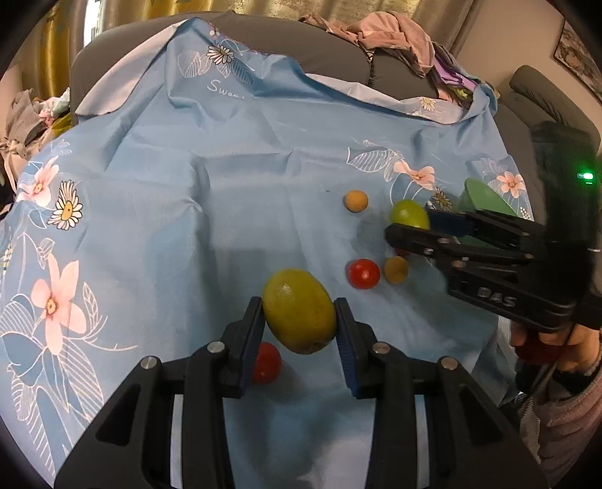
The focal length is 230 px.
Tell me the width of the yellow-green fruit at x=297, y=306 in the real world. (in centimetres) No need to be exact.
Maybe 3 centimetres.

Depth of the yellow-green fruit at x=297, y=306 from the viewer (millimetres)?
100 millimetres.

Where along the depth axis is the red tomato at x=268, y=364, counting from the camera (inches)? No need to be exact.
The depth is 5 inches.

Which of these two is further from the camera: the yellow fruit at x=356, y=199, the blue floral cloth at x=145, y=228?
Looks like the yellow fruit.

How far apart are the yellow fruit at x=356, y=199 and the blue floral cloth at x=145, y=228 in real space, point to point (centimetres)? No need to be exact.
About 22 centimetres apart.

